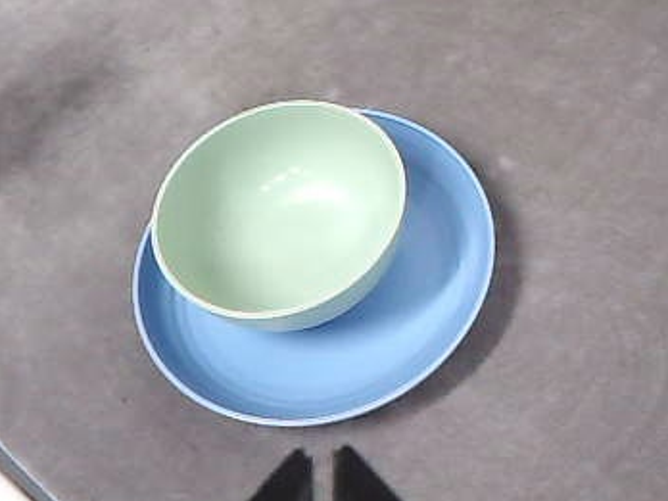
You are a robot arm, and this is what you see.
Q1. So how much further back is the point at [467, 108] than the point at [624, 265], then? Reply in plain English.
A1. Close to 0.078 meters.

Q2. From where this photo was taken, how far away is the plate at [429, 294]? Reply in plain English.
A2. About 0.454 meters from the camera.

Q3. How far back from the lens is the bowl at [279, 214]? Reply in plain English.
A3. I'd estimate 0.493 meters.

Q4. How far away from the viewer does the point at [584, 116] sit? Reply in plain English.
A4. Somewhere near 0.502 meters.

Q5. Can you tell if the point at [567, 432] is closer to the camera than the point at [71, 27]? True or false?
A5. true

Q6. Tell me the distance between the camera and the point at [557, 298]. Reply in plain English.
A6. Roughly 0.445 meters from the viewpoint.

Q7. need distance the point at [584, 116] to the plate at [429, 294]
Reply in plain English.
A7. Around 0.145 meters, point to point.

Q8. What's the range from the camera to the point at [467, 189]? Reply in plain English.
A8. Its depth is about 0.468 meters.

